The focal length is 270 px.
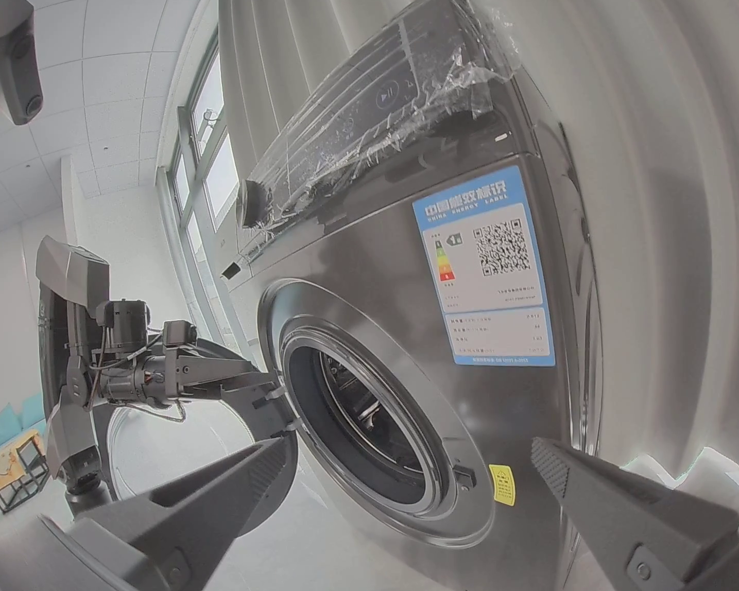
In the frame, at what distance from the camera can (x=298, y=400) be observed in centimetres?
46.6

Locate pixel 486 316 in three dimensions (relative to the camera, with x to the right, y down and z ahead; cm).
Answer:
(6.7, 1.2, 14.5)

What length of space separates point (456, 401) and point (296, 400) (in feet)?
1.20

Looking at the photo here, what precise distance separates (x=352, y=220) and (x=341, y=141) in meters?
0.06

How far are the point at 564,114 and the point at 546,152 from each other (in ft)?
1.30

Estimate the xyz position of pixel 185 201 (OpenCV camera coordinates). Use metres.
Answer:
(-2.340, -1.188, 2.983)

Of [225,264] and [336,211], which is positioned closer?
[336,211]

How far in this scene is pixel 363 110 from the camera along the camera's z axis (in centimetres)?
15.3

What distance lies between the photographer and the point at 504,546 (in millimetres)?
197

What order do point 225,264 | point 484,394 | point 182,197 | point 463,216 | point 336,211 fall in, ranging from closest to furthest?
point 463,216 < point 484,394 < point 336,211 < point 225,264 < point 182,197

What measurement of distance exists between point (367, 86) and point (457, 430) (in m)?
0.27

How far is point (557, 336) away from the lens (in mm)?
119

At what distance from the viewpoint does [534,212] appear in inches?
4.35

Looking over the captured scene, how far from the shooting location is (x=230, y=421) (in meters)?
0.45

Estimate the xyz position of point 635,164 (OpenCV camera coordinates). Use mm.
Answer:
(465, -247, 309)

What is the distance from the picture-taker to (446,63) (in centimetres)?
10.6

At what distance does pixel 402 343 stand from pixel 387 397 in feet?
0.27

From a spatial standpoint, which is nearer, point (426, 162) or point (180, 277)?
point (426, 162)

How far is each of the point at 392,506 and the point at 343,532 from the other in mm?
441

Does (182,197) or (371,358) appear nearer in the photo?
(371,358)

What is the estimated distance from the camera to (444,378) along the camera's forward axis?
0.606ft

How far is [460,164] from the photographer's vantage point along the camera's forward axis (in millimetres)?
128

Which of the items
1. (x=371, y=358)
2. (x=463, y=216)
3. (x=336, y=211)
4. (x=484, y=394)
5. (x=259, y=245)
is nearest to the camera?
(x=463, y=216)
